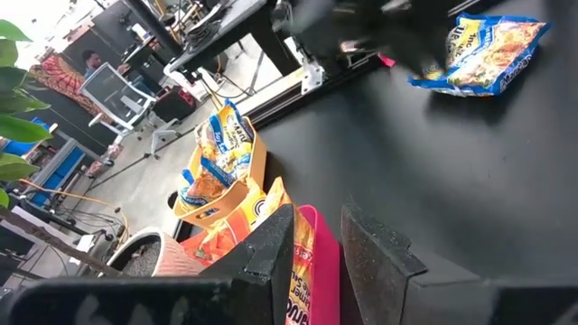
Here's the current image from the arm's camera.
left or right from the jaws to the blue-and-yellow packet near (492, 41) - right
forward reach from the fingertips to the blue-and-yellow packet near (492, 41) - 11.9 inches
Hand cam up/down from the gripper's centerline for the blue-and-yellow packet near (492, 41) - up
